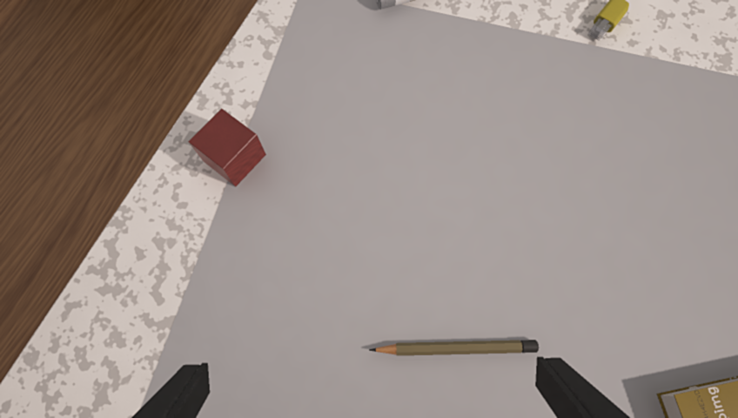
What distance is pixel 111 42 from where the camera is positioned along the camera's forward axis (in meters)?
1.371

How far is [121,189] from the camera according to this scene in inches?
48.30

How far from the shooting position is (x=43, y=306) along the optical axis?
113.1 centimetres

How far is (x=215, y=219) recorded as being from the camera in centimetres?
36.8

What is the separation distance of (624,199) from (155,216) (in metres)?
0.362

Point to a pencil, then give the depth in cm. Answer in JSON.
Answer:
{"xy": [459, 347], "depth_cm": 33.1}

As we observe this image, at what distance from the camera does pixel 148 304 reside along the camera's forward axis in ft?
1.142

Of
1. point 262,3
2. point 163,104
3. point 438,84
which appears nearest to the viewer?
point 438,84

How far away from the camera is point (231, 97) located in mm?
403

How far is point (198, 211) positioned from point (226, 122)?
7.2cm

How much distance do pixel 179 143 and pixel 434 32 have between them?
9.30 inches

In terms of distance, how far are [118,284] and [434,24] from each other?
33.3 centimetres

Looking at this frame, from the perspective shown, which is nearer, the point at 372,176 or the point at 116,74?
the point at 372,176

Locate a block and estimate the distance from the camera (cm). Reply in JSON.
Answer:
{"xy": [228, 147], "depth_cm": 34.9}

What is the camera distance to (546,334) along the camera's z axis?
342 mm

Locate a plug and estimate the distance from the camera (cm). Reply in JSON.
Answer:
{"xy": [608, 17], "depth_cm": 41.6}

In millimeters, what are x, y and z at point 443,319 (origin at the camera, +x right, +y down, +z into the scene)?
(53, 79, 345)

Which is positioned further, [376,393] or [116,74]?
[116,74]

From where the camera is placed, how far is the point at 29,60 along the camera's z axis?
4.432 ft

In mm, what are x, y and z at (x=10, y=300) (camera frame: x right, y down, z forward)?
(-844, 216, 1136)
